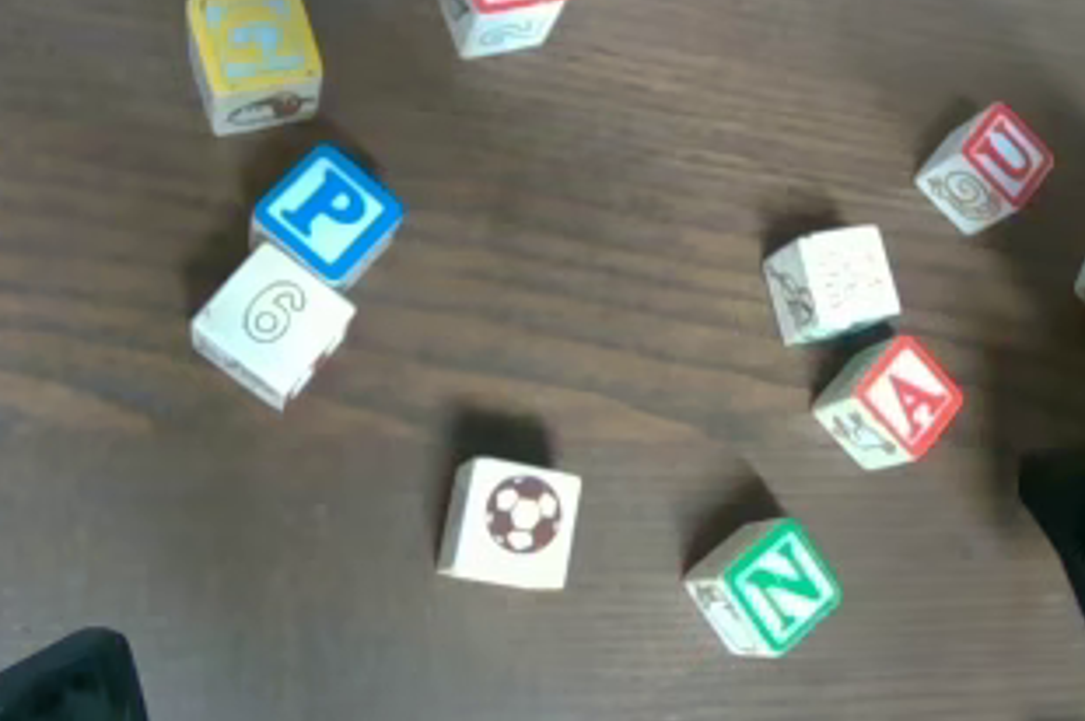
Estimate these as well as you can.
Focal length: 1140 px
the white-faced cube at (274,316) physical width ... 31 mm
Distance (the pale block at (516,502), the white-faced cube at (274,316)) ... 79 mm
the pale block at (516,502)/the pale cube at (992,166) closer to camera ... the pale block
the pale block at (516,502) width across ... 33 mm
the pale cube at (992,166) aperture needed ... 41 mm
